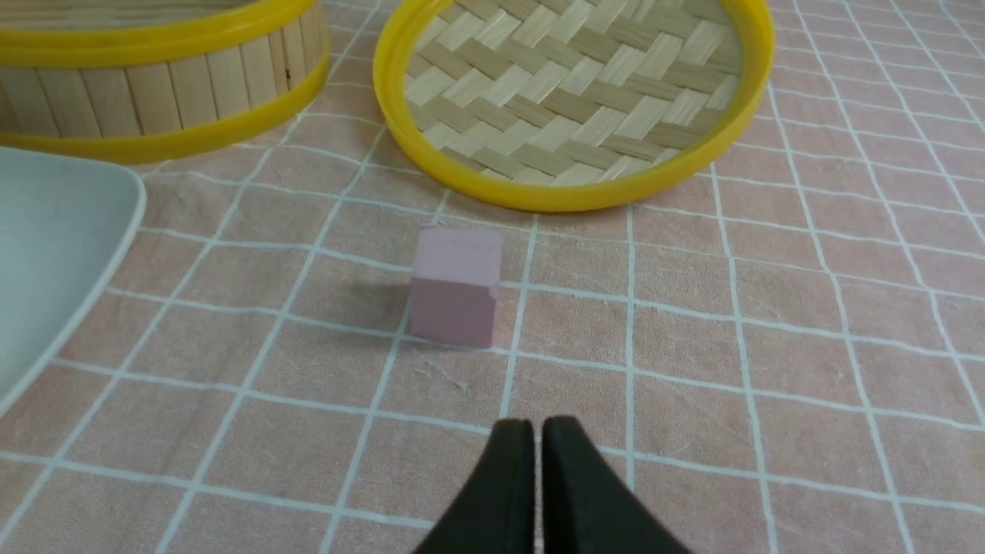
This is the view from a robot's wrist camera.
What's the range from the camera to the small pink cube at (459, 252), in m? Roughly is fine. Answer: 0.28 meters from the camera.
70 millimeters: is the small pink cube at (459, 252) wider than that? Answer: Nope.
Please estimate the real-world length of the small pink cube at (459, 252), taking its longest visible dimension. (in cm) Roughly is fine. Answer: It's 5 centimeters long.
